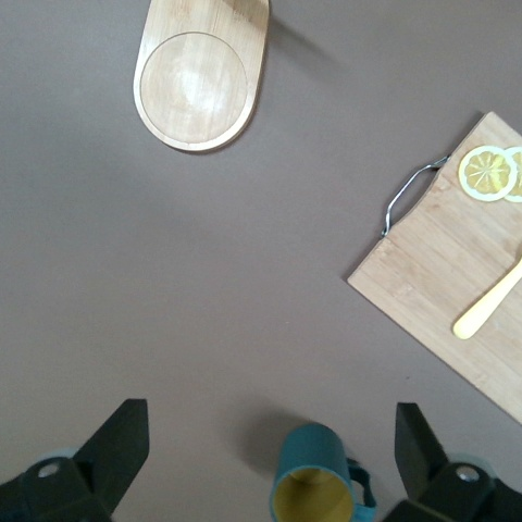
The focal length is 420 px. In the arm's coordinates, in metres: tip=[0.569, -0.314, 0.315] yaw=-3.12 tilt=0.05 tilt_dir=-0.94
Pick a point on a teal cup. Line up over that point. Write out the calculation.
Teal cup: pixel (313, 488)
Where the gripper would land: (298, 305)
Gap right in the picture ≈ 0.013 m
Gap up in the picture ≈ -0.210 m
Picture right, in the arm's axes = (cos(yaw), sin(yaw)) = (cos(-3.12), sin(-3.12)) = (-1.000, -0.022)
Picture up, in the arm's axes = (-sin(yaw), cos(yaw)) = (0.022, -1.000)
Move = gap right × picture right + gap up × picture up = 0.013 × (-1.000, -0.022) + (-0.210) × (0.022, -1.000) = (-0.018, 0.210) m
Target = tip + move = (0.569, -0.314) + (-0.018, 0.210) = (0.551, -0.104) m
Length of the move = √((-0.018)² + 0.210²) = 0.211 m
Lined up already (within 0.02 m)? 0.211 ≥ 0.02, so no
